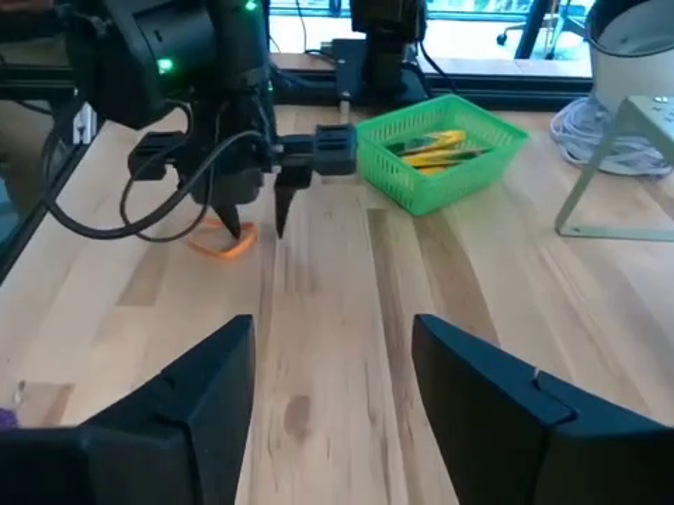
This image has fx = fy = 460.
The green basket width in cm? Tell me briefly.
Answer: Side to side, the width of the green basket is about 16.3 cm.
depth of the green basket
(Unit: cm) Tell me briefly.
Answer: Along the camera's viewing axis, the green basket is 42.5 cm out.
